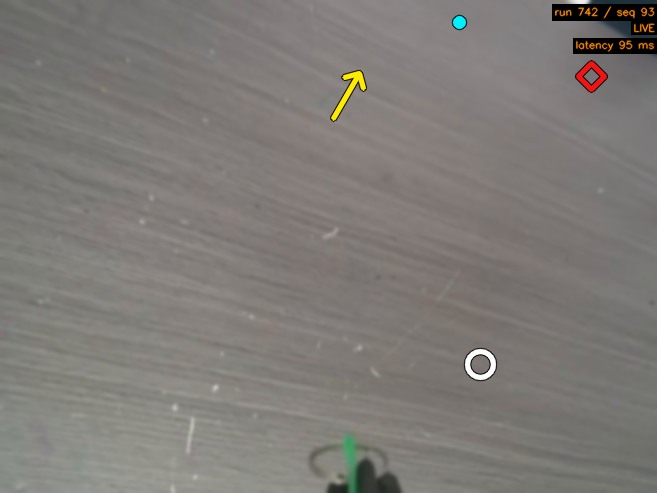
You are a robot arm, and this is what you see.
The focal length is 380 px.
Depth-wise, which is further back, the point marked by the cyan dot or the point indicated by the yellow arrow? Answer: point marked by the cyan dot
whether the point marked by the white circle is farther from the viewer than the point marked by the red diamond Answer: No
